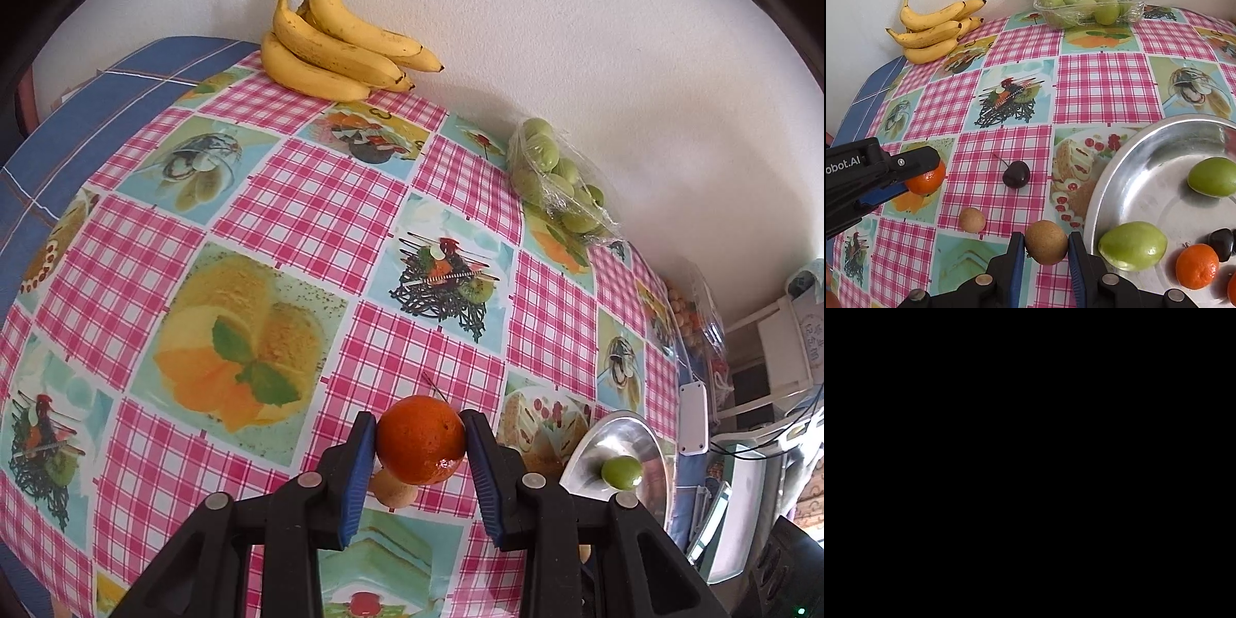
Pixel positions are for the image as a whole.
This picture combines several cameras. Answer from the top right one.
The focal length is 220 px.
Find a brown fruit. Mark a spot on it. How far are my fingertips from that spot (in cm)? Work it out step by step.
Where the fingertips would meet: pixel (1045, 242), depth ≈ 12.9 cm
Brown fruit: pixel (1046, 246), depth ≈ 11.1 cm
Forward = object depth − fingertip depth = 11.1 − 12.9 = -1.8 cm
Right of the fingertips ≈ 0.1 cm
Down from the fingertips ≈ -0.3 cm
Straight-line distance = √(forward² + right² + down²) = √((-1.8)² + 0.1² + (-0.3)²) = 1.8 cm
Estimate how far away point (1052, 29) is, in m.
0.321
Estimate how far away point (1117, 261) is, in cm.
14.4
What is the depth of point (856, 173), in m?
0.069
